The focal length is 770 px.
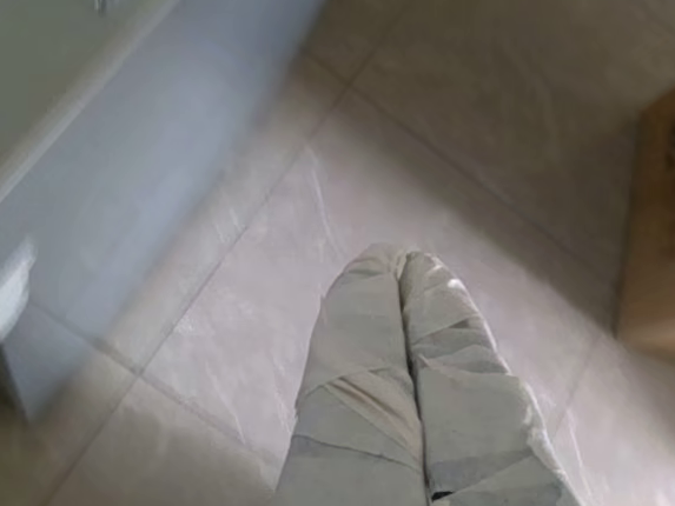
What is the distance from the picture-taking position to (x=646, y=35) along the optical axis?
5.304ft

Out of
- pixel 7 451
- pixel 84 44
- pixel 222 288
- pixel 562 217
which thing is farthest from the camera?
pixel 562 217

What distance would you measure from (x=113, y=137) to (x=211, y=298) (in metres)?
0.71

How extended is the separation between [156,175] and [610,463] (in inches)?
37.96

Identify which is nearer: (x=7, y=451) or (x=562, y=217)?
(x=7, y=451)

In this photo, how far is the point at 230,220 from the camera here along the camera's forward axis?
1.20m

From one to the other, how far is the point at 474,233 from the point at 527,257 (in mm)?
105

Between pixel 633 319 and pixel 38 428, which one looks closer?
pixel 38 428

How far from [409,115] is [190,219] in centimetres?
43.9

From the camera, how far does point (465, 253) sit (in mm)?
1314

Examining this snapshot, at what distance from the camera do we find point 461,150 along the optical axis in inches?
54.34

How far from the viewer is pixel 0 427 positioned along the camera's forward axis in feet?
3.26

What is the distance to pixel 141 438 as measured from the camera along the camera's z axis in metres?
1.05

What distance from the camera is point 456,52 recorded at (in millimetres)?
1450

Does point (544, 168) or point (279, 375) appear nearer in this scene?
point (279, 375)

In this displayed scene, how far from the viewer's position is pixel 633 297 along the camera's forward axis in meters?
1.35

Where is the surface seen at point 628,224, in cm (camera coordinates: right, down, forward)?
(53.5, -5.2, 143.4)

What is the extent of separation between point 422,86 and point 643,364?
63.0 cm

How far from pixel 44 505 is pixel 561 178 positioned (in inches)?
40.30

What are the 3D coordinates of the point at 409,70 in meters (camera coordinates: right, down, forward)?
(0.126, -0.323, 1.403)

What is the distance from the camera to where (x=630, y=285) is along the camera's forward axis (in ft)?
4.49

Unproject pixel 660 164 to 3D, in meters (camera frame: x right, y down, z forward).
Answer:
(0.568, -0.155, 1.382)

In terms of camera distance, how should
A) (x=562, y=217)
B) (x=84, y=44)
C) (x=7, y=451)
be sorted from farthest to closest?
(x=562, y=217), (x=7, y=451), (x=84, y=44)
